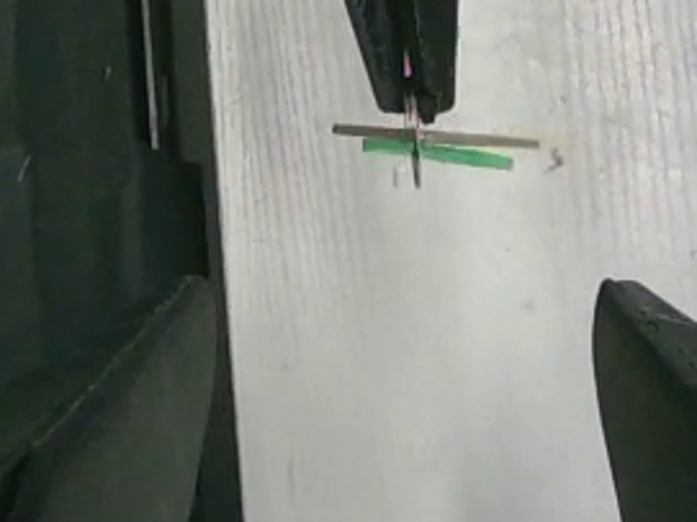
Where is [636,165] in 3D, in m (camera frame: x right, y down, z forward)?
(0.089, -0.029, 0.306)

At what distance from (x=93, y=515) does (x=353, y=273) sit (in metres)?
0.217

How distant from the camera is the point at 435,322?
315mm

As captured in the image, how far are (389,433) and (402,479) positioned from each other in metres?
0.014

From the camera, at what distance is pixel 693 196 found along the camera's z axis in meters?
0.303

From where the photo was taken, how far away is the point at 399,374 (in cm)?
31.6

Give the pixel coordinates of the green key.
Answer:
(441, 153)

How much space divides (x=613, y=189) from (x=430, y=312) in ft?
0.223

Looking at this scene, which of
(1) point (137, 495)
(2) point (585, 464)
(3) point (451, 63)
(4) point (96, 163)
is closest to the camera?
(1) point (137, 495)

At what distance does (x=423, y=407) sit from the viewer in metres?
0.314

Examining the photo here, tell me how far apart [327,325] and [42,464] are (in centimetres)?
23.0

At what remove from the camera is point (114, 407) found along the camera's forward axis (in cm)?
11.0

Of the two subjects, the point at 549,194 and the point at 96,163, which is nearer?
the point at 549,194

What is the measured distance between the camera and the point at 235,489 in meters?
0.325

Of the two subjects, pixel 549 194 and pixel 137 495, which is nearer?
pixel 137 495

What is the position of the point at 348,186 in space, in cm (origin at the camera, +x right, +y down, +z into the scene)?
(0.0, -2.4, 32.0)

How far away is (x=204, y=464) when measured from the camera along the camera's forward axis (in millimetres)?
327

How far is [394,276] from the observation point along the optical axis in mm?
317
